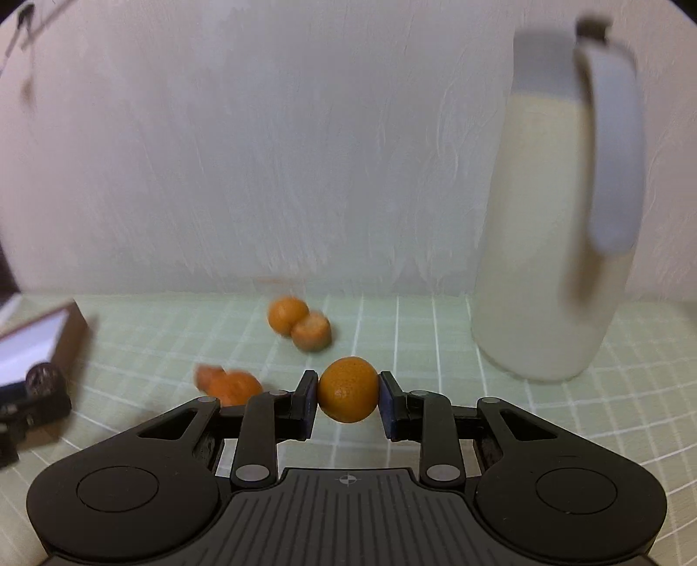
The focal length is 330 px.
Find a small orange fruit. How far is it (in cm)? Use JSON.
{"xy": [286, 311], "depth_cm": 29.2}
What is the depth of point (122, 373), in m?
0.28
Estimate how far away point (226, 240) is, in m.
0.36
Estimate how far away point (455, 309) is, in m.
0.32
